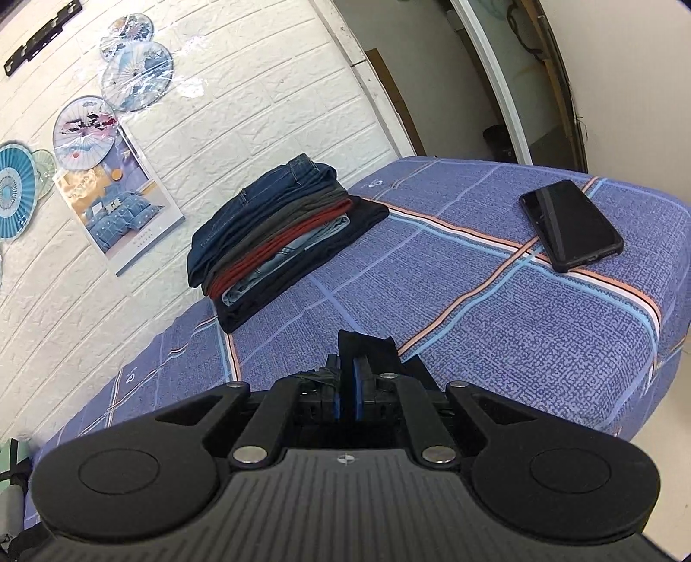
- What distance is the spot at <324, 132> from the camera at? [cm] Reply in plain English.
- The spot at <324, 132> is at a depth of 63.7 centimetres.
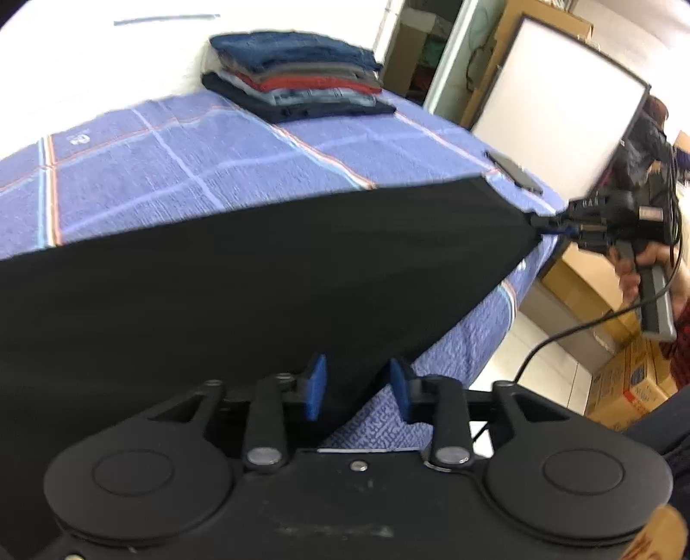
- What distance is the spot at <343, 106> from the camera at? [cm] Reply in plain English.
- The spot at <343, 106> is at a depth of 52.8 centimetres.
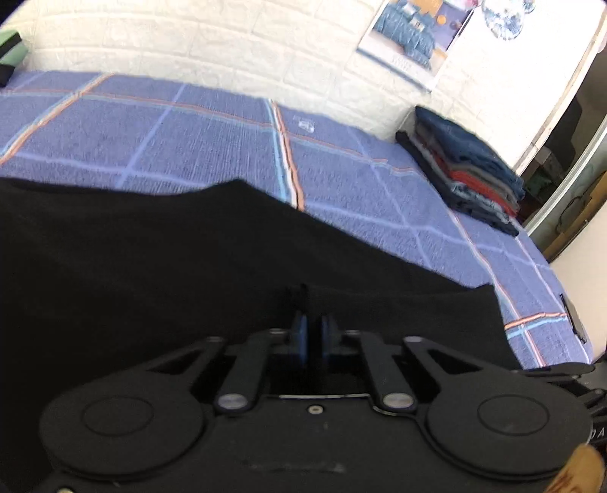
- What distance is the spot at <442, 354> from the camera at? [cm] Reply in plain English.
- The spot at <442, 354> is at a depth of 8.2 centimetres.
